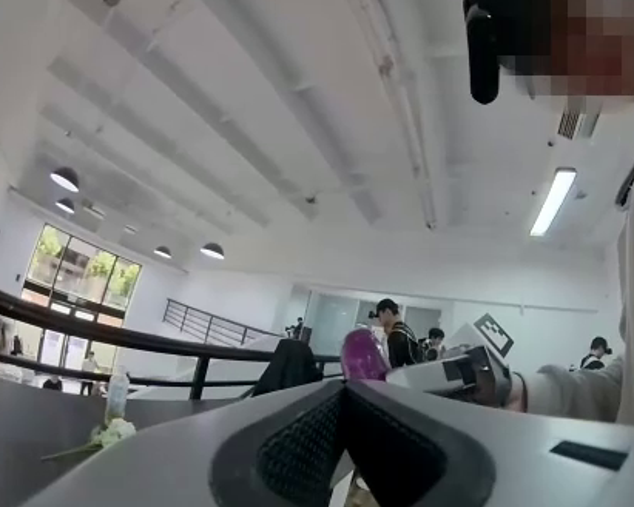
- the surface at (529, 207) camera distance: 98.7 inches
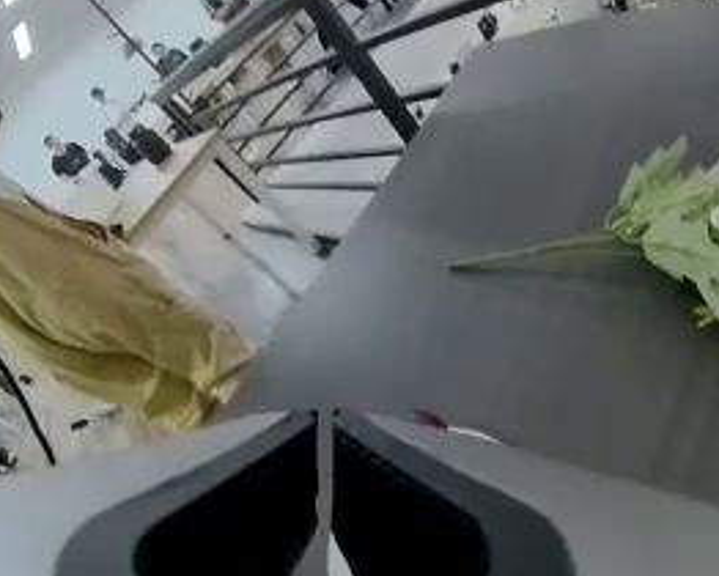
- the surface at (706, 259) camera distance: 7.7 inches
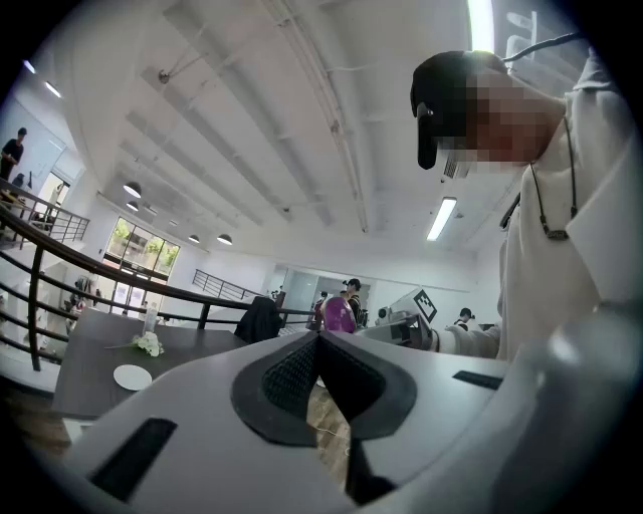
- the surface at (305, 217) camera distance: 181.6 inches
